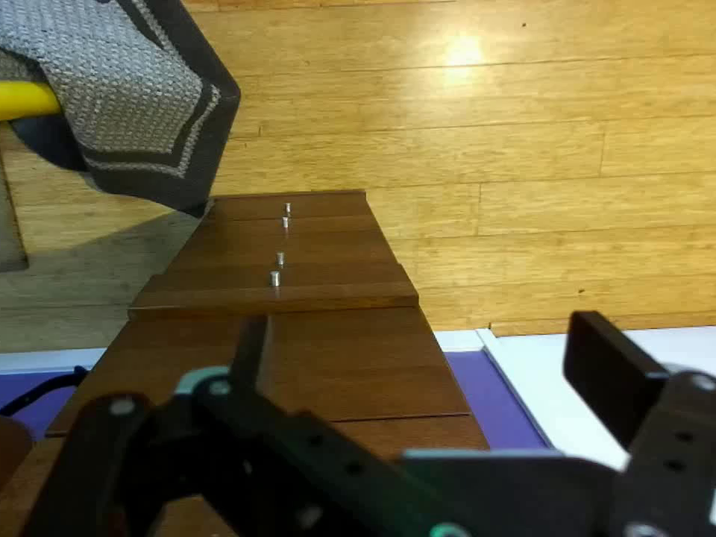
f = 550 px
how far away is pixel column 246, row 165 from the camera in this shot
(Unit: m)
approximately 1.35 m
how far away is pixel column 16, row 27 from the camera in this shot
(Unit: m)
approximately 0.94 m
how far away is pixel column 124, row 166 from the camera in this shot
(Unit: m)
approximately 1.15 m
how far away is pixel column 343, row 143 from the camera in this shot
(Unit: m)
approximately 1.35 m
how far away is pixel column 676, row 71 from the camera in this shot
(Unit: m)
approximately 1.33 m
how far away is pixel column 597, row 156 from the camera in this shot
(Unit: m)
approximately 1.40 m
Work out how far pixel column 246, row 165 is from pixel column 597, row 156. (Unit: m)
approximately 0.86 m
